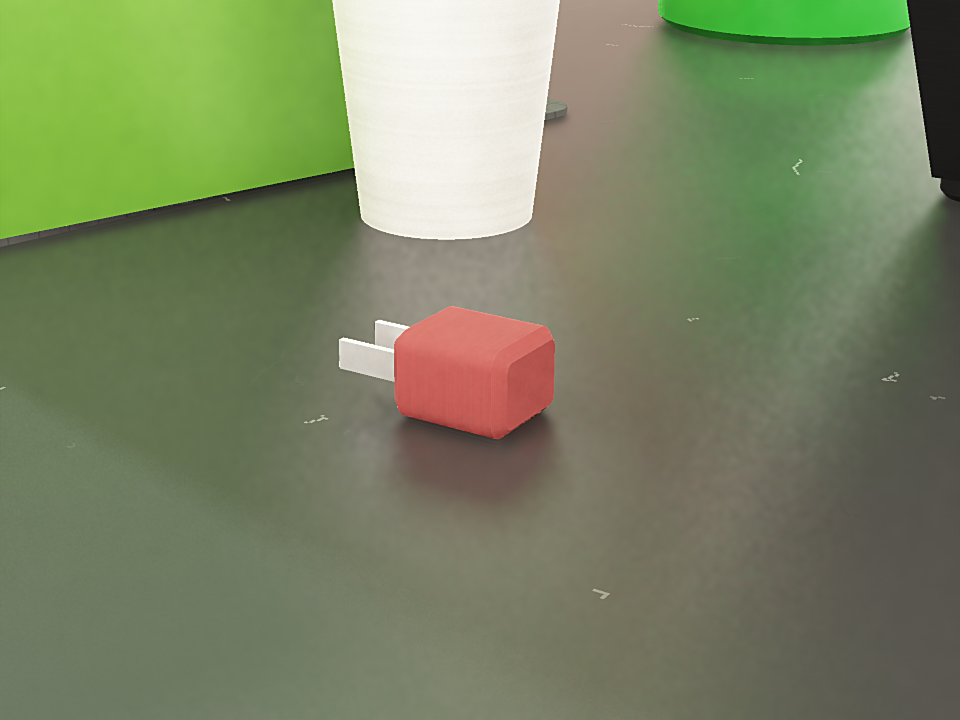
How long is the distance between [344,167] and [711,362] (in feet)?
0.587

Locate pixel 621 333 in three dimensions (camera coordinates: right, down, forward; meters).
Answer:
(0.032, -0.006, 0.388)

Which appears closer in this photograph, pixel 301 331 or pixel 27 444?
pixel 27 444

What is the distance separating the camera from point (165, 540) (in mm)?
291

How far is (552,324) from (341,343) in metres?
0.065

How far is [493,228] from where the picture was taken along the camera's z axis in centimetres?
45.7

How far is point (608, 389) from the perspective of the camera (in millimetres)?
356

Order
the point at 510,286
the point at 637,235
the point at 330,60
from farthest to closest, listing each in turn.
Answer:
the point at 330,60 > the point at 637,235 > the point at 510,286

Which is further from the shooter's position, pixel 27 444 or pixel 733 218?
pixel 733 218

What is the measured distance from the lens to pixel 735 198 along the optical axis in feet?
1.620

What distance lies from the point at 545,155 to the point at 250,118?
0.335ft

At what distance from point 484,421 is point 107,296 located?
4.94 inches

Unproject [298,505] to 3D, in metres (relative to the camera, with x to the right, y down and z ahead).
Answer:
(-0.033, 0.026, 0.304)

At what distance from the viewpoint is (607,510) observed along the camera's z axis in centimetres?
30.3

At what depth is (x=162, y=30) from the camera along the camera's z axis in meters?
0.459

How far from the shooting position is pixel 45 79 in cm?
44.1

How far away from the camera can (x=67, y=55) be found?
443 mm
